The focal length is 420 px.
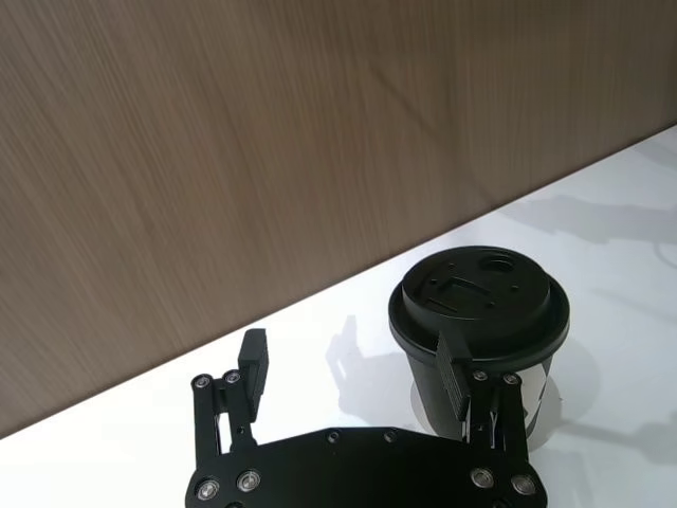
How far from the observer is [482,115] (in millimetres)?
436

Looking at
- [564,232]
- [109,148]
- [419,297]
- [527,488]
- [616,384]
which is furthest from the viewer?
[564,232]

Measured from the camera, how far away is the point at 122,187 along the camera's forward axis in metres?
0.309

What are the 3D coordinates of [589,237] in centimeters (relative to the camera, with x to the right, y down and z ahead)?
(25.1, -1.8, 41.0)

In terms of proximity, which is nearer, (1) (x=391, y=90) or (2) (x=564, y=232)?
(1) (x=391, y=90)

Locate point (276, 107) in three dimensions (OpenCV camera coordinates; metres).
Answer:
(-0.049, -0.121, 0.338)

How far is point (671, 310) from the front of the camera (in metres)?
0.308

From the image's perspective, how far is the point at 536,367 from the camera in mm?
190

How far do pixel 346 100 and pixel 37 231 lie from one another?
10.25 inches

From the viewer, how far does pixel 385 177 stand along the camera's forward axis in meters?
0.412

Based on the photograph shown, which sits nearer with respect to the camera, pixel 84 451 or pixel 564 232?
pixel 84 451

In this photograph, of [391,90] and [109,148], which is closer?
[109,148]

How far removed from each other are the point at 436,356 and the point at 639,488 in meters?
0.136

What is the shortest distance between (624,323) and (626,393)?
6.9cm

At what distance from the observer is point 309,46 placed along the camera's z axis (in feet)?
1.083

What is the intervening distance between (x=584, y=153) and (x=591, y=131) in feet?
0.093

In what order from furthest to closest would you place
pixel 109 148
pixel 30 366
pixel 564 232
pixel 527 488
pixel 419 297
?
1. pixel 564 232
2. pixel 30 366
3. pixel 109 148
4. pixel 419 297
5. pixel 527 488

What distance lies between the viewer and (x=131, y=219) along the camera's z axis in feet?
1.051

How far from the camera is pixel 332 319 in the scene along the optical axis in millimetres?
387

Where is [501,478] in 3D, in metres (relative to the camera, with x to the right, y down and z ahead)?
(0.041, 0.056, 0.104)

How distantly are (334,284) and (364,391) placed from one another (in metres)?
0.147

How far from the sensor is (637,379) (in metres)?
0.265

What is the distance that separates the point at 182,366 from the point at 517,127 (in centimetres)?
43.1
